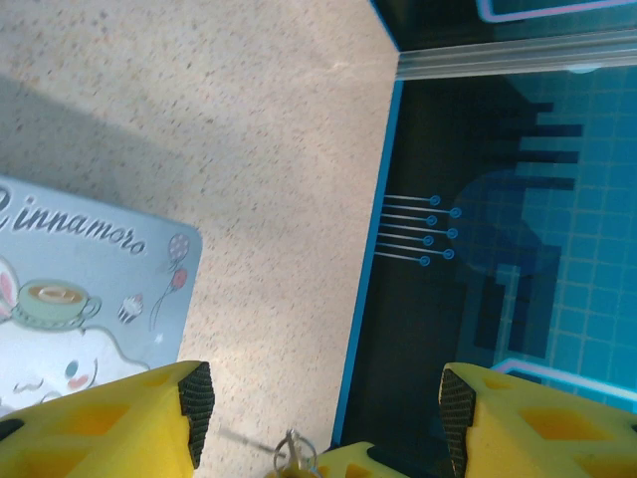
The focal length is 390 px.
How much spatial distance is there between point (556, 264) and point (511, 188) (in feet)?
0.46

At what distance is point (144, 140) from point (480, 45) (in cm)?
61.3

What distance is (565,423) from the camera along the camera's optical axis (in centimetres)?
6.8

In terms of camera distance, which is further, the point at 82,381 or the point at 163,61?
the point at 163,61

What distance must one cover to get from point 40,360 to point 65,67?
0.17 meters

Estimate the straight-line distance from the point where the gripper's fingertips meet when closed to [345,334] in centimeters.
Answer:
58.1

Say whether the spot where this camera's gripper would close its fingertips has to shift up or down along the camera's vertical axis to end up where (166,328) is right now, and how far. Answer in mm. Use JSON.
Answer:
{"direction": "down", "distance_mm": 20}

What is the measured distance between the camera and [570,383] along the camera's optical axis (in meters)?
0.57

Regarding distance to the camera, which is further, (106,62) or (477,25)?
(477,25)

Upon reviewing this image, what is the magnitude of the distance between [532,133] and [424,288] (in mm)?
316

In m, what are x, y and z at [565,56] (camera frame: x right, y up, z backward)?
(0.395, 0.291, -0.612)

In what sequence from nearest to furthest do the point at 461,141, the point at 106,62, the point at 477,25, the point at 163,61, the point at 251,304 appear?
the point at 106,62, the point at 163,61, the point at 251,304, the point at 477,25, the point at 461,141

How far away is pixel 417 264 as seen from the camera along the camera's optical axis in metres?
0.70

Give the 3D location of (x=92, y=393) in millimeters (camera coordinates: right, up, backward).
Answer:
(-43, -29, -72)

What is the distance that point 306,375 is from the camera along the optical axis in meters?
0.56

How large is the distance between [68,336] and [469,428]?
18.5cm

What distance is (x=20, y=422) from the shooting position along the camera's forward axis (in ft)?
0.21

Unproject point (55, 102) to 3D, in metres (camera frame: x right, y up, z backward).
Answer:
(-0.160, 0.083, -0.233)

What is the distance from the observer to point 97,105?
254 millimetres

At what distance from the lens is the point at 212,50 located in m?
0.33

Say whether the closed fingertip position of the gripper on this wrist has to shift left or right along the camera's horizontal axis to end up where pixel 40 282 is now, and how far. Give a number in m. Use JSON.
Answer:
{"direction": "left", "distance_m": 0.125}

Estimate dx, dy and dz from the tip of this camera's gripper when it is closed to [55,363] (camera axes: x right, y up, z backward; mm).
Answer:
(-125, -25, -88)

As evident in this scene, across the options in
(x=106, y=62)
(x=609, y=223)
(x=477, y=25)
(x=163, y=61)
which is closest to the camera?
(x=106, y=62)

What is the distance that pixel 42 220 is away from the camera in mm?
168

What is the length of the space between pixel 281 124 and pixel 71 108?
0.22m

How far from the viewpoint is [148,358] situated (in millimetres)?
226

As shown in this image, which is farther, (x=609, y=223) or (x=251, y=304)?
(x=609, y=223)
